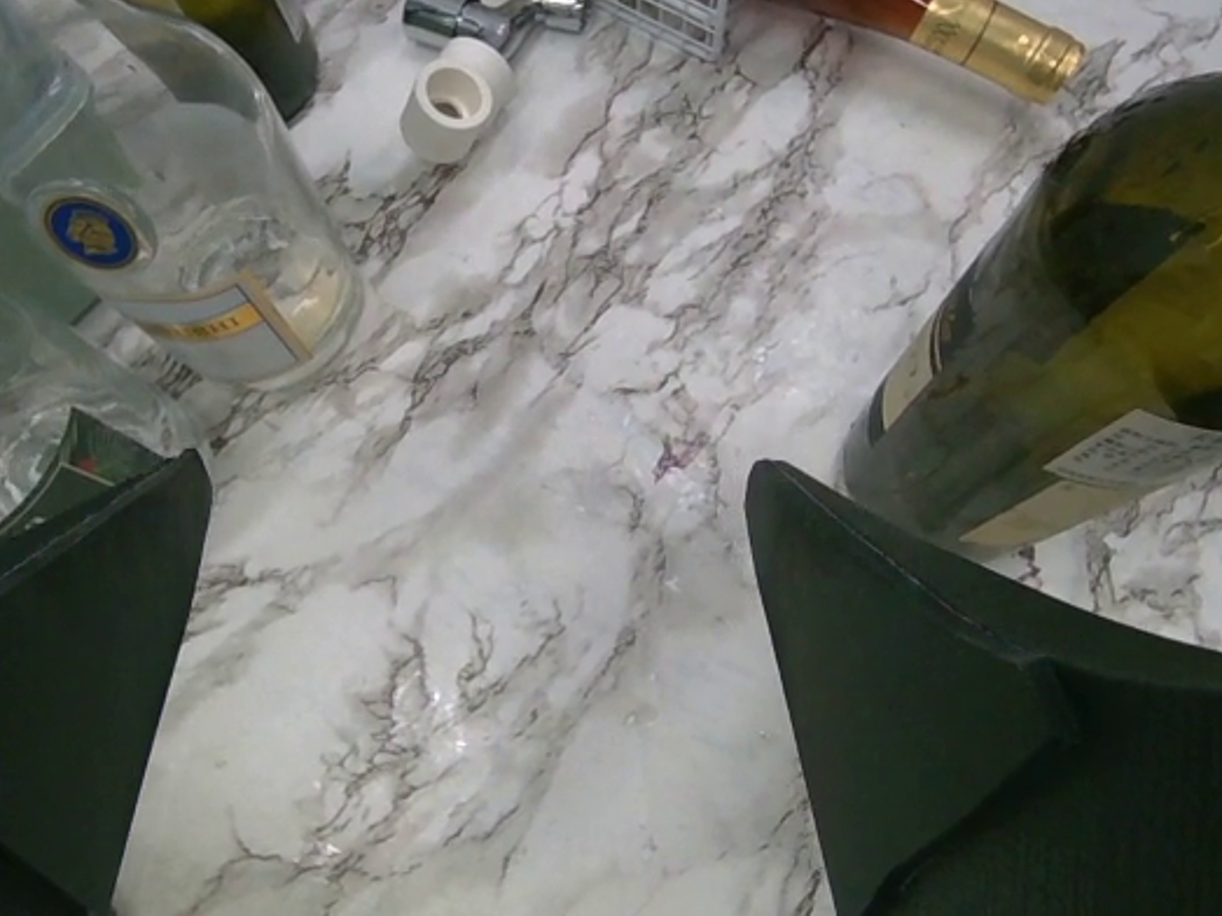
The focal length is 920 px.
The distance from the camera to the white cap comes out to 39.8cm.
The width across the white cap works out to 3.7cm.
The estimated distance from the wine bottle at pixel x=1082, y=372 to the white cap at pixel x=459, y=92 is 27.9cm.
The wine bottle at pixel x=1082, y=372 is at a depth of 19.2cm.
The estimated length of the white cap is 5.9cm.
